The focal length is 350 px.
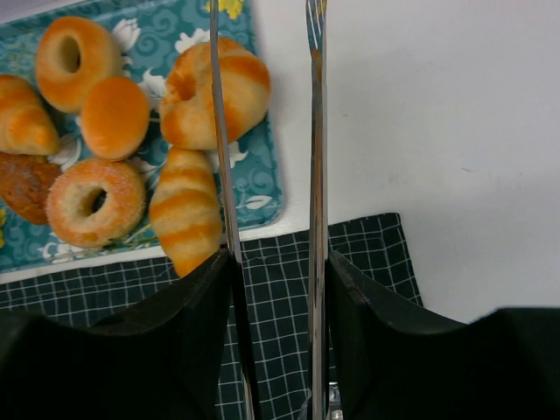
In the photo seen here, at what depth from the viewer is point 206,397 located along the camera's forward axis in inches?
3.96

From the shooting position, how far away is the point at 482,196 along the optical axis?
307mm

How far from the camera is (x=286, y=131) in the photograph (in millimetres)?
334

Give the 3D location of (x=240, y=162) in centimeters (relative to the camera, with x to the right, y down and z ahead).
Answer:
(-3.6, -4.5, 33.6)

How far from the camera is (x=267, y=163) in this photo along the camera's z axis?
0.333 m

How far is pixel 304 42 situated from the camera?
1.112ft

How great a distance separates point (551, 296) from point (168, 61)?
420 millimetres

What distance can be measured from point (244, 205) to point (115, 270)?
0.148m

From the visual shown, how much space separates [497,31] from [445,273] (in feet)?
0.749

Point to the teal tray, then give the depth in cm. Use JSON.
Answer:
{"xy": [254, 174], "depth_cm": 33.4}

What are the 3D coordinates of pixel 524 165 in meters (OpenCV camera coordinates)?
(0.221, -0.038, 0.304)

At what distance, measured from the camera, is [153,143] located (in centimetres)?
34.7

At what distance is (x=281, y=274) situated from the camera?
0.322 metres

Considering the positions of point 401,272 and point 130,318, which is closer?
point 130,318

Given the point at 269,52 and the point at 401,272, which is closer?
the point at 401,272

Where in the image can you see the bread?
(188,96)

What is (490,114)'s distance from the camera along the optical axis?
311 millimetres

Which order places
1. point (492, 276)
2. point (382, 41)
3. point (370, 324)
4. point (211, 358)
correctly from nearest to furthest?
point (370, 324)
point (211, 358)
point (492, 276)
point (382, 41)

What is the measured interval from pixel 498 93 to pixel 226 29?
26.7 centimetres
